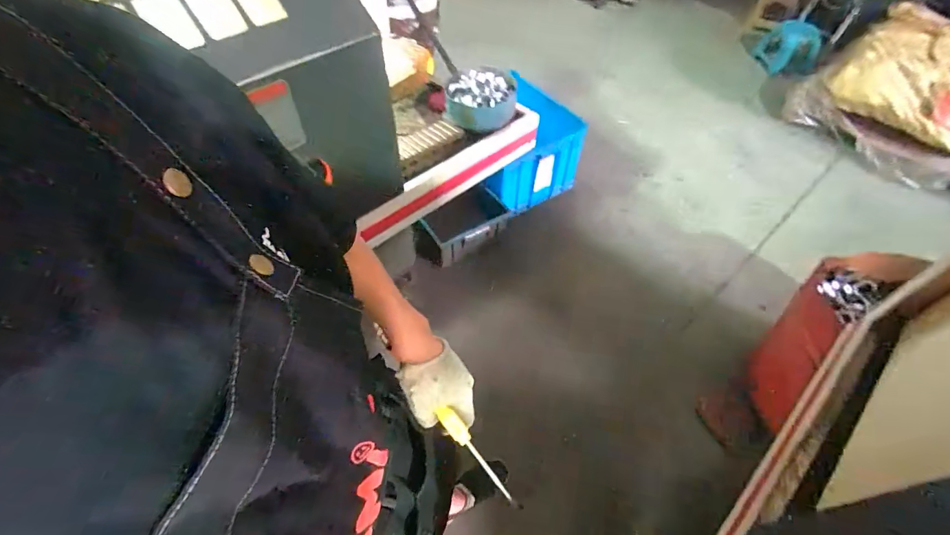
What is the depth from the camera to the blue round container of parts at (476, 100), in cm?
118.2
